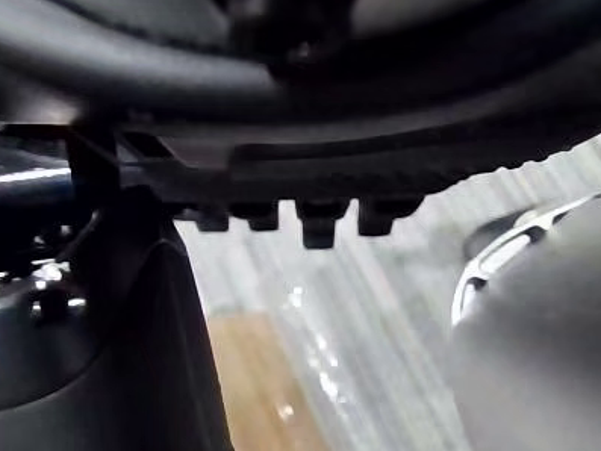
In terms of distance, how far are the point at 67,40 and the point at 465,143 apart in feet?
0.18

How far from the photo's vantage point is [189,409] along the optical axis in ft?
0.23

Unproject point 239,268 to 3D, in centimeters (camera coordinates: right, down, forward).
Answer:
(-9.4, 6.8, 69.8)

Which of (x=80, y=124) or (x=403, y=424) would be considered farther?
(x=403, y=424)

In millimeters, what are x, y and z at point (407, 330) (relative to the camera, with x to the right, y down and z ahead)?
(145, 145, 634)

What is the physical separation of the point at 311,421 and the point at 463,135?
67.2 centimetres

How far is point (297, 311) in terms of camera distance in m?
0.69

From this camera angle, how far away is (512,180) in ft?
1.97

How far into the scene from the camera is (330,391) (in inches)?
26.53

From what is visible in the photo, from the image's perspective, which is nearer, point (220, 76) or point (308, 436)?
point (220, 76)

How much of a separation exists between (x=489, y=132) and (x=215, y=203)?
4.2 cm

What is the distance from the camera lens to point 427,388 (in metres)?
0.63

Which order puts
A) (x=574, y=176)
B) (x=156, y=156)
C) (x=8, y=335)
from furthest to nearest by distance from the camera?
1. (x=574, y=176)
2. (x=156, y=156)
3. (x=8, y=335)

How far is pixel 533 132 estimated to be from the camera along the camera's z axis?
0.07m

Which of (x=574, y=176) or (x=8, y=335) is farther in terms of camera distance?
(x=574, y=176)

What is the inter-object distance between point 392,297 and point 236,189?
592mm

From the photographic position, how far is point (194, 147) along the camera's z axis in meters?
0.06

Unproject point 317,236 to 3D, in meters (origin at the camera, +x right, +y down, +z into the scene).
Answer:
(0.004, 0.003, 0.111)

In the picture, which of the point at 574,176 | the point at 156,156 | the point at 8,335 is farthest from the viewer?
the point at 574,176

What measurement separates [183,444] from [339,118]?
52 mm

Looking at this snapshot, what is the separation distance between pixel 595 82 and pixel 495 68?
0.02m

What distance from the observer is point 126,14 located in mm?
52

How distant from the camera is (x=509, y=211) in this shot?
0.60 m
